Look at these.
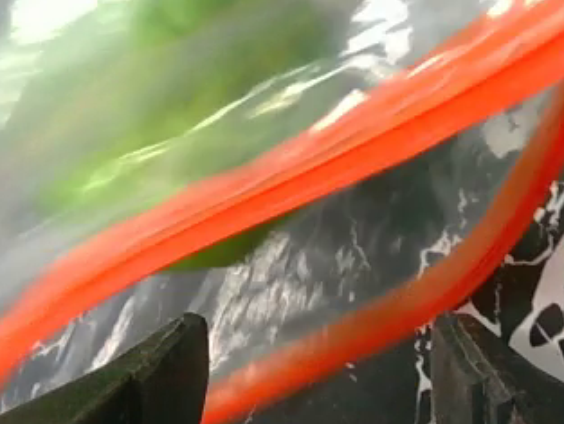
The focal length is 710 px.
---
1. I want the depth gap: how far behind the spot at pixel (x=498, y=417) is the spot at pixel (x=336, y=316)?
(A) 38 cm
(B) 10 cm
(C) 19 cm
(B) 10 cm
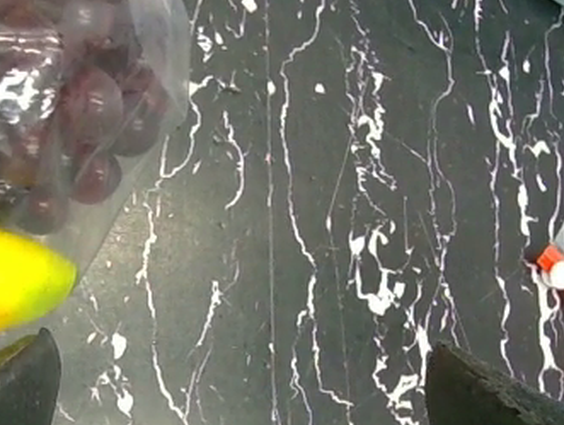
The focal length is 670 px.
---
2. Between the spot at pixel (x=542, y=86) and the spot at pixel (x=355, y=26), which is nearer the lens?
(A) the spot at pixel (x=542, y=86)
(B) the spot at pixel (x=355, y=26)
(B) the spot at pixel (x=355, y=26)
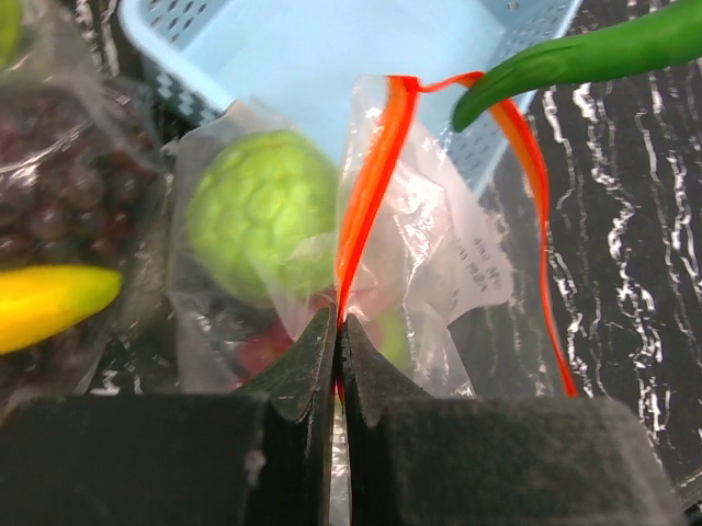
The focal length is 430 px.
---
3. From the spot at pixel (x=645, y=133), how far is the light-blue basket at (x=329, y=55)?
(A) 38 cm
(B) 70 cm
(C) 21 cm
(A) 38 cm
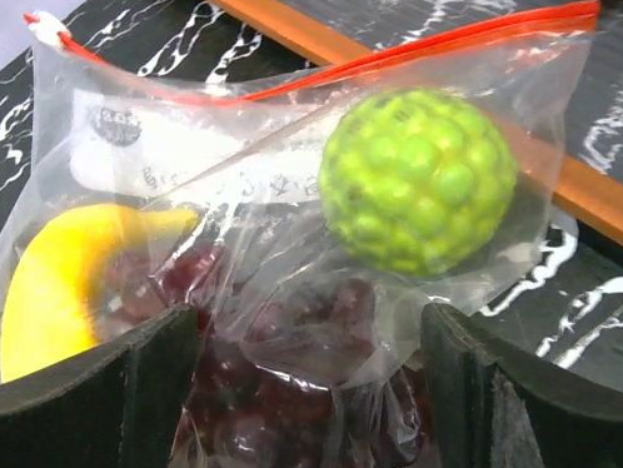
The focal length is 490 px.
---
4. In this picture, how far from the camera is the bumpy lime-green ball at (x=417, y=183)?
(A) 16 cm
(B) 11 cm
(A) 16 cm
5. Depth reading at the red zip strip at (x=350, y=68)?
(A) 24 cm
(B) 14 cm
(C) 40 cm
(A) 24 cm
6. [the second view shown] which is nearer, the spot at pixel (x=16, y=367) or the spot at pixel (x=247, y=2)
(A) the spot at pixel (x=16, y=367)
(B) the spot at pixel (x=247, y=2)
(A) the spot at pixel (x=16, y=367)
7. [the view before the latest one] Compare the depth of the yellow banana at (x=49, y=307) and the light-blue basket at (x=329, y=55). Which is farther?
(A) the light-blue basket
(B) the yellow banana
(A) the light-blue basket
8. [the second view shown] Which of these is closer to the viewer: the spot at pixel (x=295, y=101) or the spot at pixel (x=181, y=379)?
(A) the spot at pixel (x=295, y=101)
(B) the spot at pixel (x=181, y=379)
(B) the spot at pixel (x=181, y=379)
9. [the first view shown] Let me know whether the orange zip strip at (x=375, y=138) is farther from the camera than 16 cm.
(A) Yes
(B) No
(B) No
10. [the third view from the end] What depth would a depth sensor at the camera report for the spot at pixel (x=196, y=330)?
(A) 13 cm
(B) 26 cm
(B) 26 cm
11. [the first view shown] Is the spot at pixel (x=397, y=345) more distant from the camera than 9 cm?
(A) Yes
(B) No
(A) Yes
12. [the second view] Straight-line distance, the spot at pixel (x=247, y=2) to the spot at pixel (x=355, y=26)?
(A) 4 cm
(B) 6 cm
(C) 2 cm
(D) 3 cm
(B) 6 cm
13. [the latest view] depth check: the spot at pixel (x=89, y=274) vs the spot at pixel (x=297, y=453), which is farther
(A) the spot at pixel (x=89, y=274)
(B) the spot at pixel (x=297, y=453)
(A) the spot at pixel (x=89, y=274)
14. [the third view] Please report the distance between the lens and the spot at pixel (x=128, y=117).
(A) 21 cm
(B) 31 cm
(A) 21 cm
